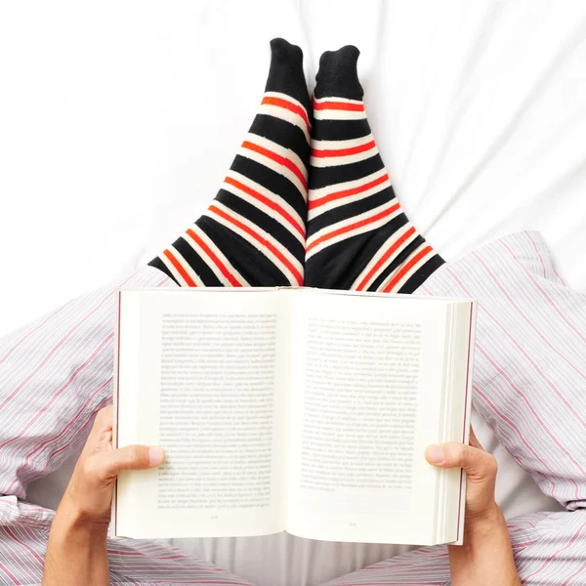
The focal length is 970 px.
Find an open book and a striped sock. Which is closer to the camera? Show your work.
Open book: pixel (291, 413), depth ≈ 85.1 cm
Striped sock: pixel (256, 195), depth ≈ 109.8 cm
Comparison: 85.1 < 109.8
Answer: open book
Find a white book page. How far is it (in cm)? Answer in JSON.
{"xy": [203, 412], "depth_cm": 83.8}
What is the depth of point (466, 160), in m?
1.094
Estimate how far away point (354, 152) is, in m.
1.100
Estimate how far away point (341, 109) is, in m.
1.085
